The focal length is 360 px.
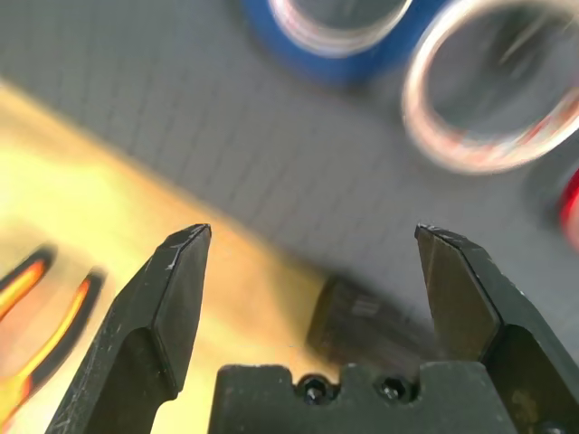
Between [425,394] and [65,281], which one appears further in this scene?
[65,281]

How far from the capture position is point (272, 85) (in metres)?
0.243

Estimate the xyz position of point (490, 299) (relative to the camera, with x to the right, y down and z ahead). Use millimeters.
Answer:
(47, 19, 83)

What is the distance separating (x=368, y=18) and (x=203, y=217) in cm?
20.5

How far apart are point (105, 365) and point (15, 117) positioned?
31.9 centimetres

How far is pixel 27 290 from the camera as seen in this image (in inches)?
8.81

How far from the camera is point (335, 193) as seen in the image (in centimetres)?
28.3

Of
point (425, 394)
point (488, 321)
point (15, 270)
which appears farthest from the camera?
point (15, 270)

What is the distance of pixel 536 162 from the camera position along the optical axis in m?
0.224

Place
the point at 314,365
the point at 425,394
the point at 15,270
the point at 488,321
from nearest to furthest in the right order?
the point at 425,394
the point at 488,321
the point at 15,270
the point at 314,365

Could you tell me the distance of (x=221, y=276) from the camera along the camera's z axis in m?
0.294

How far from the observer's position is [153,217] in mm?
298

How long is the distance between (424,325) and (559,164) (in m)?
0.170

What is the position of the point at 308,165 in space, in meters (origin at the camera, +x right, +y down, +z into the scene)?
(0.016, -0.038, 0.274)

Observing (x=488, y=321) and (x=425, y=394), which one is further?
(x=488, y=321)

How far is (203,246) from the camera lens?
119mm

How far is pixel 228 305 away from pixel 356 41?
0.205 m

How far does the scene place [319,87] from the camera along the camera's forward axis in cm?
23.3

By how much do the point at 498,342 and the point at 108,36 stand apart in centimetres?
29.5

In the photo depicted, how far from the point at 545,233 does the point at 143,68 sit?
0.314m

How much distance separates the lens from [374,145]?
24.8 centimetres

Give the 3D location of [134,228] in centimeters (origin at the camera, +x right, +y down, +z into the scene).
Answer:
(-12.1, 1.0, 28.4)

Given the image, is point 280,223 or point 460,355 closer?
point 460,355
